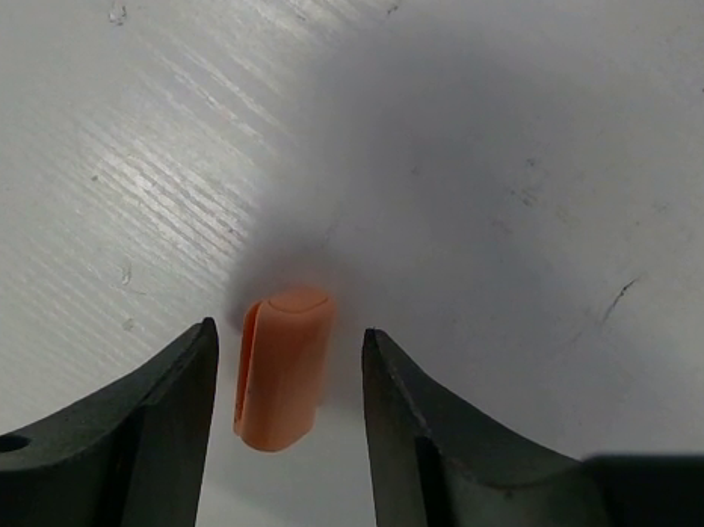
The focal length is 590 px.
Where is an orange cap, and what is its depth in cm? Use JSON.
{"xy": [283, 387], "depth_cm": 14.8}
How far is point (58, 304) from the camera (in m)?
0.168
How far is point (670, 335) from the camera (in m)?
0.154
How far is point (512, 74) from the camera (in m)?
0.137
